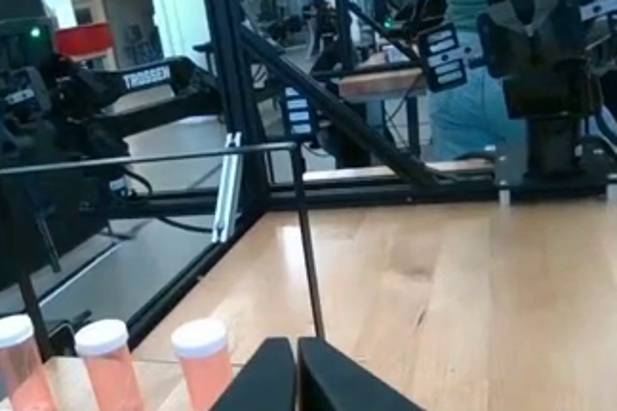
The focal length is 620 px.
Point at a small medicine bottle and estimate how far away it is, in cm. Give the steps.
Location: (101, 339)
Edge pixels: (92, 385), (136, 375)
Span in the image = sqrt((136 - 92)^2 + (385 - 375)^2) = 45 px
Real span: about 2.4 cm
Distance = focal length * real span / span in the image = 620 * 2.4 / 45 = 33.1 cm
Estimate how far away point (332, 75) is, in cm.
211.9
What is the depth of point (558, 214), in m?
0.635
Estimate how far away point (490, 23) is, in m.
0.519
